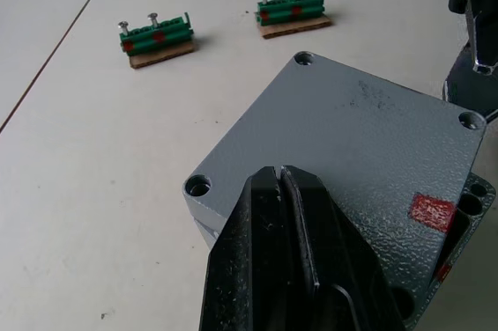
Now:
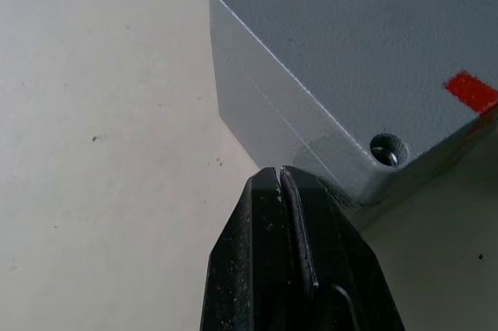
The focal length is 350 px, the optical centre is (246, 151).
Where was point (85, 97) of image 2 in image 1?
[86, 271]
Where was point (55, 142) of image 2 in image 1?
[67, 329]
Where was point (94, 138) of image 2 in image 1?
[103, 315]
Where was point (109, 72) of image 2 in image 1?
[105, 237]
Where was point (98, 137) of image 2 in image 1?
[106, 314]
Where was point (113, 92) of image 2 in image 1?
[112, 260]
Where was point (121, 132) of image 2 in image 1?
[128, 304]
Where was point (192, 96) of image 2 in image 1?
[187, 248]
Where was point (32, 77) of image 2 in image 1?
[32, 258]
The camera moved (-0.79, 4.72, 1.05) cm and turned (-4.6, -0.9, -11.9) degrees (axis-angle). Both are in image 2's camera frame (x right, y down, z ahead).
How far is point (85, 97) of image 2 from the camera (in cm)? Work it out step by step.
Same point in image 1: (86, 271)
Lens distortion: small
Without the rotation = (86, 271) rotated by (4.6, 0.9, 11.9) degrees = (78, 206)
Shift in y = 206 − 97 = 109 px
Pixels from centre = 206 − 151 = 55 px
Depth = (focal length × move down − pixels from centre × move ahead) / shift = (350 × 4.72 − 55 × 1.05) / 109 = (1652 − 57.75) / 109 = 1594.25 / 109 = 14.6 cm
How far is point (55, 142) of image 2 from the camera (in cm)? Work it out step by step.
Same point in image 1: (67, 329)
Lens distortion: small
Without the rotation = (67, 329) rotated by (4.6, 0.9, 11.9) degrees = (51, 256)
Shift in y = 256 − 142 = 114 px
Pixels from centre = 256 − 151 = 105 px
Depth = (focal length × move down − pixels from centre × move ahead) / shift = (350 × 4.72 − 105 × 1.05) / 114 = (1652 − 110.25) / 114 = 1541.75 / 114 = 13.5 cm
